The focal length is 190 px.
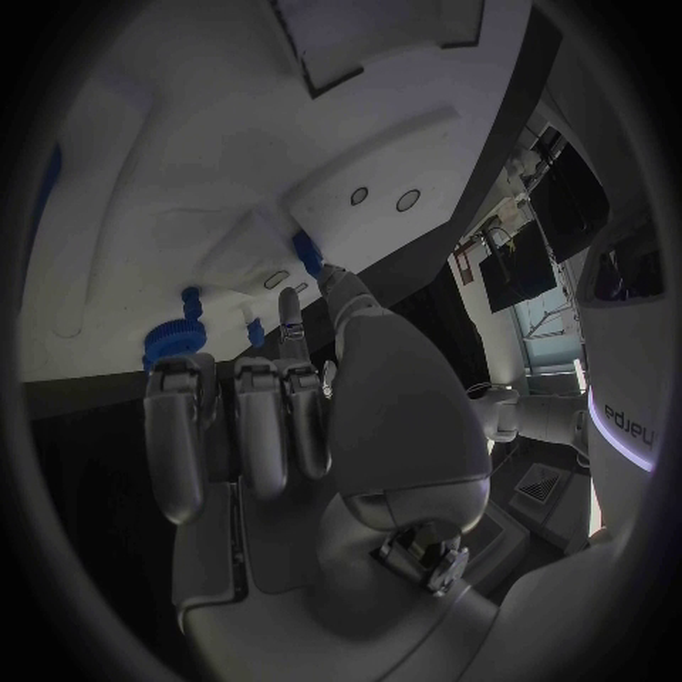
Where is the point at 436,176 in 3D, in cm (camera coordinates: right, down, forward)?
(7.7, -10.0, 11.3)

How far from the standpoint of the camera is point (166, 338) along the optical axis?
0.393ft

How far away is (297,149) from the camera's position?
0.07m

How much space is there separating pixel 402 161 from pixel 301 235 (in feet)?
0.25

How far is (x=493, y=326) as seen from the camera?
7.691 ft

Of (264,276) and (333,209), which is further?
(264,276)

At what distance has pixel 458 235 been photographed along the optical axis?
0.909 feet

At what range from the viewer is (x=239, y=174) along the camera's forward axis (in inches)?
2.60

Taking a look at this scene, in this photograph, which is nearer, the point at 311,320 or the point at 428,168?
the point at 428,168

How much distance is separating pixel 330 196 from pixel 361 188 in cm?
2.0

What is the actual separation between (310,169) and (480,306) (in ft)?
10.47

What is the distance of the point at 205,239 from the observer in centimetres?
8.5

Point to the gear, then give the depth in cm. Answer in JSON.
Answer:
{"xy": [174, 343], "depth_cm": 12.8}

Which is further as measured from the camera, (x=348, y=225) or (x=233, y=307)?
(x=233, y=307)

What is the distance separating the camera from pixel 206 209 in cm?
7.1

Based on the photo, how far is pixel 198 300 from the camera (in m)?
0.11

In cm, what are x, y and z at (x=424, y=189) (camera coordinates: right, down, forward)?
(6.9, -9.5, 12.3)

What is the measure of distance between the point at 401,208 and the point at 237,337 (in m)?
0.22
